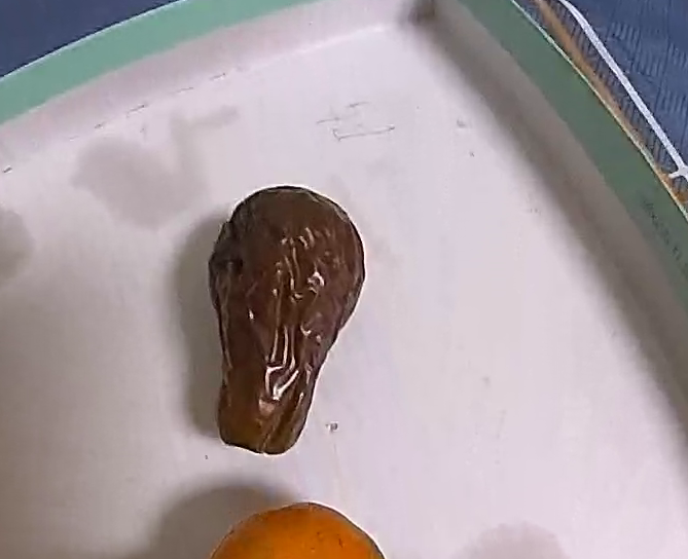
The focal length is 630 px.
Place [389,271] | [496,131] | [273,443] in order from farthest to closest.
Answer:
[496,131]
[389,271]
[273,443]

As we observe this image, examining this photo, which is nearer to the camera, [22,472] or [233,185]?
[22,472]

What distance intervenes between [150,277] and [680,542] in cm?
14.4

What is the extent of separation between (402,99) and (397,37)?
28 millimetres

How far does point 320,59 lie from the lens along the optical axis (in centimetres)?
18.8

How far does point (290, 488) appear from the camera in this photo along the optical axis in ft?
0.43

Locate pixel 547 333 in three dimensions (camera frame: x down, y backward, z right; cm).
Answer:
(1.1, -14.6, 4.9)

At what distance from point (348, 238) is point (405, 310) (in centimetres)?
3.0

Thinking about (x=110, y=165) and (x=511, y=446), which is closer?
(x=511, y=446)

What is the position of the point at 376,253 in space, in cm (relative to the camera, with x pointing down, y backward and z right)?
(-0.7, -15.6, 0.8)

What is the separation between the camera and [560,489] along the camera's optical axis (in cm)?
12.9

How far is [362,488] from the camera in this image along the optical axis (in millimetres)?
130

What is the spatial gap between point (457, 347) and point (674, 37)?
158 mm

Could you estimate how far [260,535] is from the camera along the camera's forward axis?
10.2cm

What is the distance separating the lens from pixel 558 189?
0.538 ft

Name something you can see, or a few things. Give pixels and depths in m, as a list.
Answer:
- wrinkled brown fruit [286,314]: 0.120 m

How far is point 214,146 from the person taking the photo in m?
0.17

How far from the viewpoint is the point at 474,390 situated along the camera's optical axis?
0.459 ft
